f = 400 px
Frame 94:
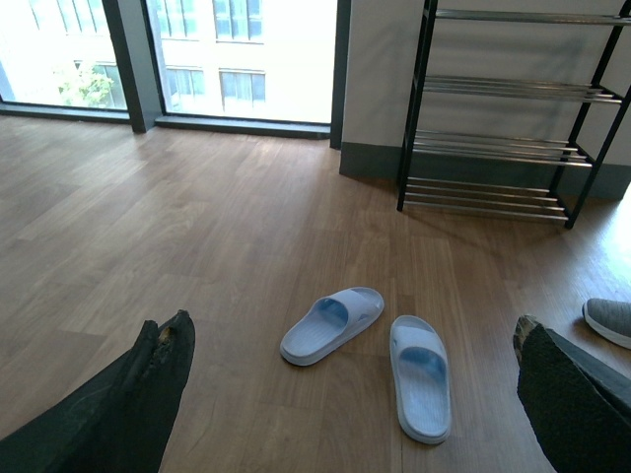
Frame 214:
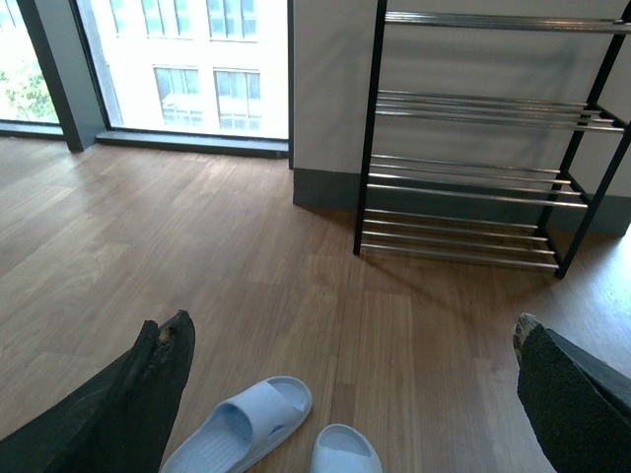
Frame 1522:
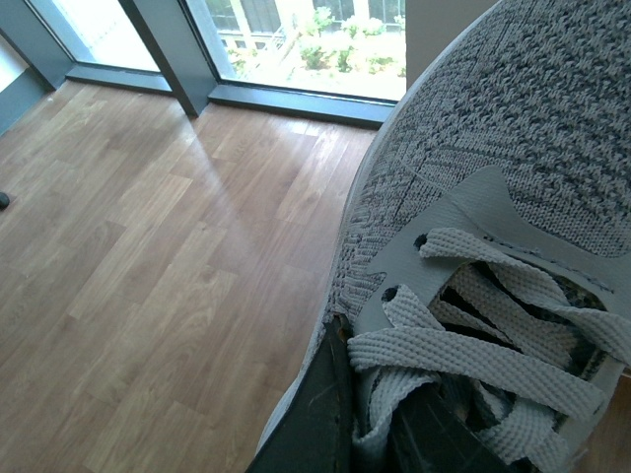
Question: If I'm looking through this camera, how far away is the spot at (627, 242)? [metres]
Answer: 0.082 m.

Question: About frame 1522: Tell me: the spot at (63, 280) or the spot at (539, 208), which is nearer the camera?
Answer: The spot at (539, 208).

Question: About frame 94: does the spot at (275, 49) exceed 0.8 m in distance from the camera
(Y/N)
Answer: Y.

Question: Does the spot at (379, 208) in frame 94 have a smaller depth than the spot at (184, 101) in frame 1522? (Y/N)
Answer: Y.

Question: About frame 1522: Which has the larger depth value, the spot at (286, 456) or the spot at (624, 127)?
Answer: The spot at (624, 127).

